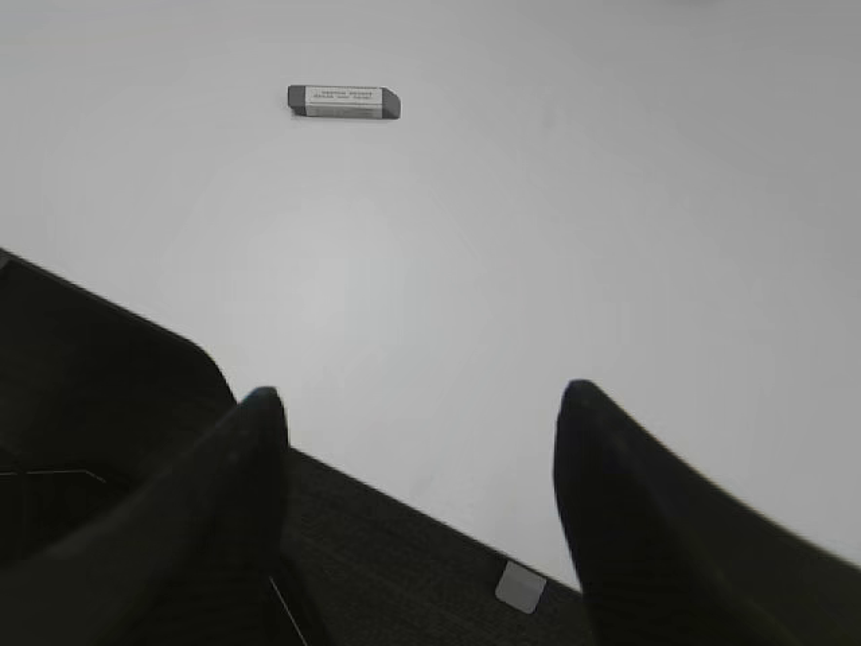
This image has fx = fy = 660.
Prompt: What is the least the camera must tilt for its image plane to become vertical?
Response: 69 degrees

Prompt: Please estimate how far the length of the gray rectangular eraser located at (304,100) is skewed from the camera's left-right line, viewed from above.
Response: 0 degrees

